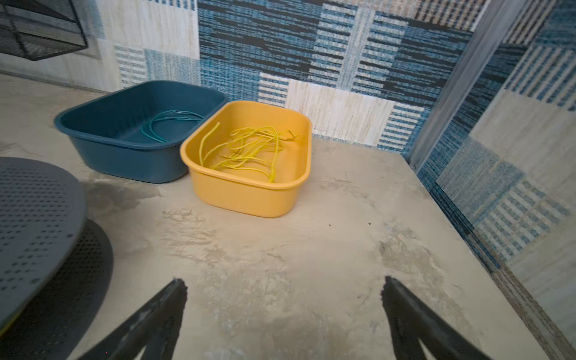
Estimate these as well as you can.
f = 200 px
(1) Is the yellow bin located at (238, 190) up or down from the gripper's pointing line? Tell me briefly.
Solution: Go down.
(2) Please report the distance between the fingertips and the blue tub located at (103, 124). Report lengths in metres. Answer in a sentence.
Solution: The straight-line distance between the gripper tips and the blue tub located at (103, 124) is 0.380 metres.
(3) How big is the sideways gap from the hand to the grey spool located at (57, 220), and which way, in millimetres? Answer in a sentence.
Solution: Relative to the jaws, the side-to-side position of the grey spool located at (57, 220) is 166 millimetres to the left.
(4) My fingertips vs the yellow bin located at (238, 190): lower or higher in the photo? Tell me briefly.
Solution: In the photo, the fingertips appear lower than the yellow bin located at (238, 190).
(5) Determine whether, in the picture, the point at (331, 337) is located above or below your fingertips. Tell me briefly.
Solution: The point at (331, 337) appears below the fingertips in the picture.
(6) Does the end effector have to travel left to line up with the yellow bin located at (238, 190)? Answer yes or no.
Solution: yes
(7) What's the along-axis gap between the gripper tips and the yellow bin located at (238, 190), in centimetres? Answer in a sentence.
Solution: In the pointing direction, the distance still to close between the jaws and the yellow bin located at (238, 190) is 14.2 centimetres.
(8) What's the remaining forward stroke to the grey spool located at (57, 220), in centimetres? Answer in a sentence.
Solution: In the pointing direction, the distance still to close between the jaws and the grey spool located at (57, 220) is 6.0 centimetres.
